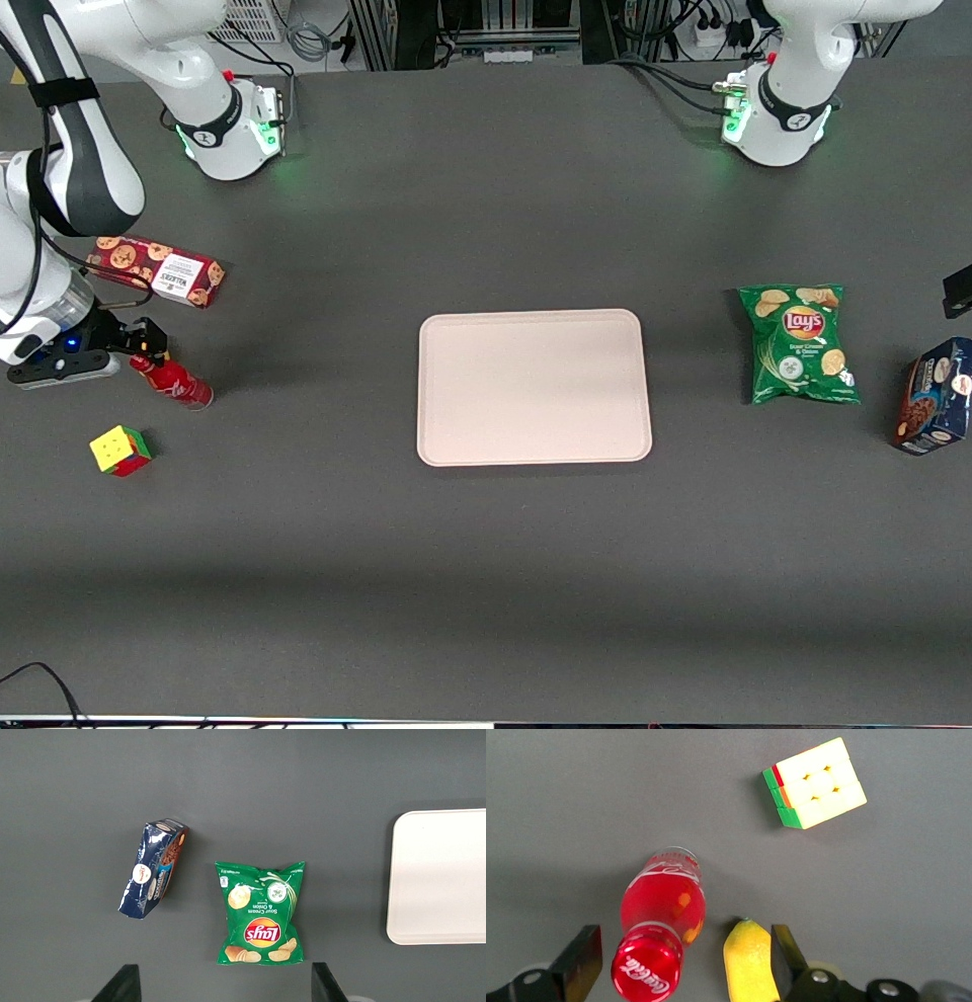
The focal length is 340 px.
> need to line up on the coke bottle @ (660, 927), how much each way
left: 0.8 cm, then up: 0.9 cm
